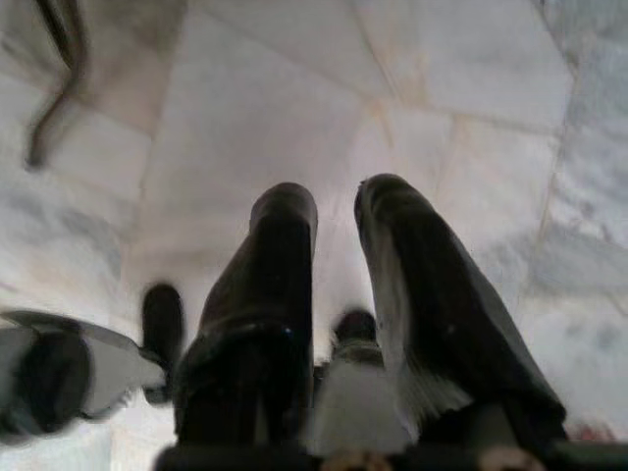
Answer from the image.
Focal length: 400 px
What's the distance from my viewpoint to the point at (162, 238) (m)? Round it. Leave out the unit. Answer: 0.67
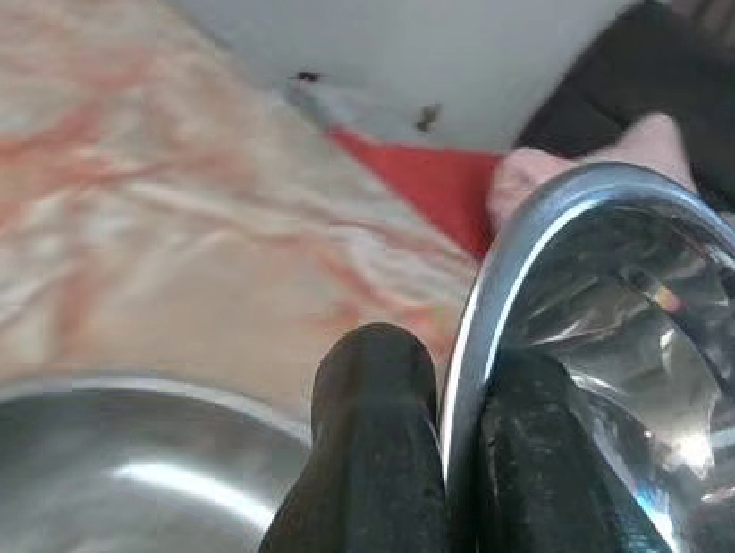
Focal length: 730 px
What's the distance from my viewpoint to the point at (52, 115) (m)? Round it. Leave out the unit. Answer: 0.46
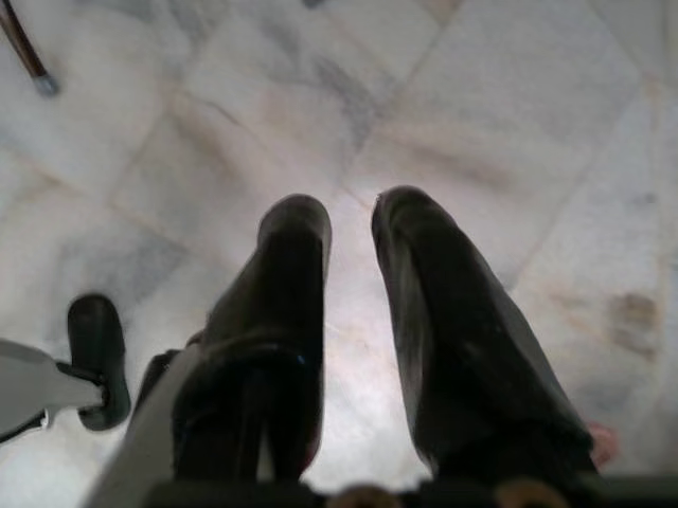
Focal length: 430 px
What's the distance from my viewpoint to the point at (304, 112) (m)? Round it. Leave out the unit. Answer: 0.66
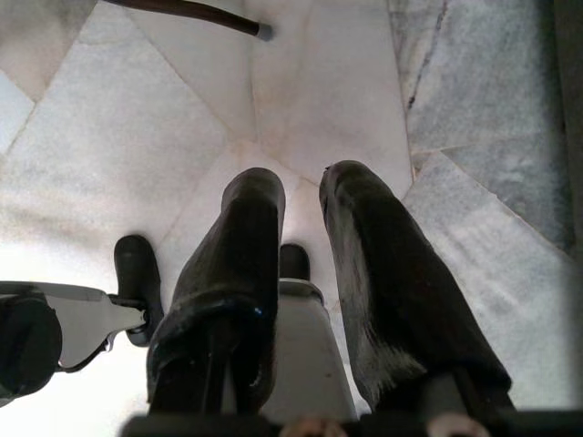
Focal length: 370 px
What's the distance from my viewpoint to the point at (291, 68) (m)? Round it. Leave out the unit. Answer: 0.65
